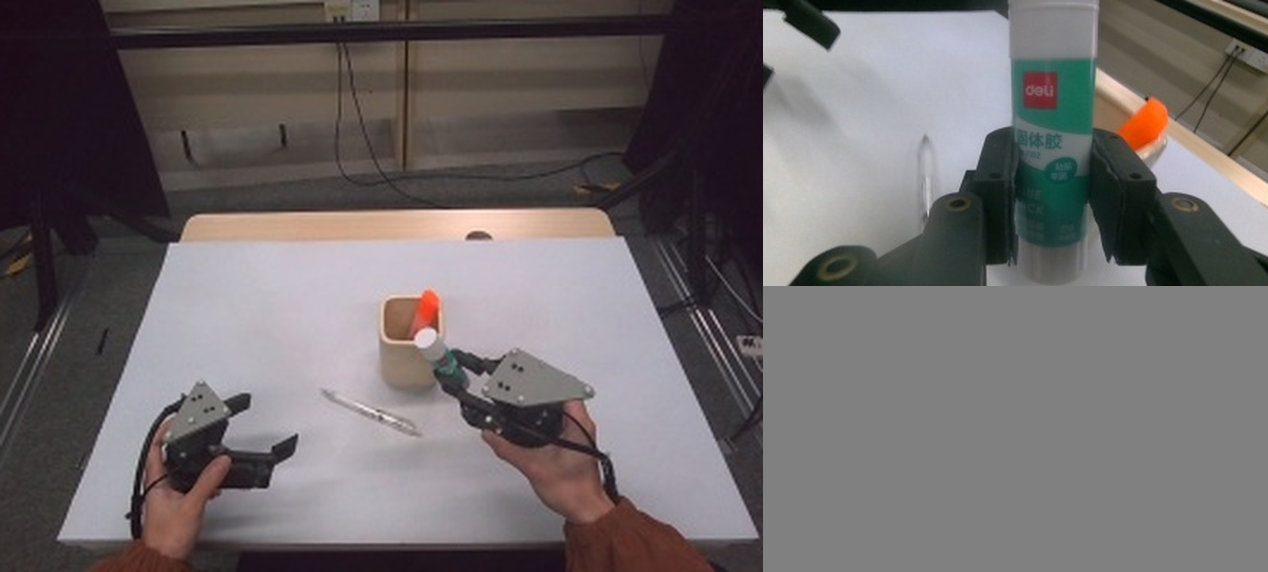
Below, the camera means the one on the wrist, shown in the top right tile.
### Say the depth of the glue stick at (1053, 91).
Its depth is about 0.085 meters.

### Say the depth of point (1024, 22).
Its depth is about 0.082 meters.

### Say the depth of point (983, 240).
Its depth is about 0.061 meters.

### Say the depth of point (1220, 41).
Its depth is about 1.218 meters.

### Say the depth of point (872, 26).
Its depth is about 0.444 meters.

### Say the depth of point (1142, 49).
Its depth is about 1.472 meters.

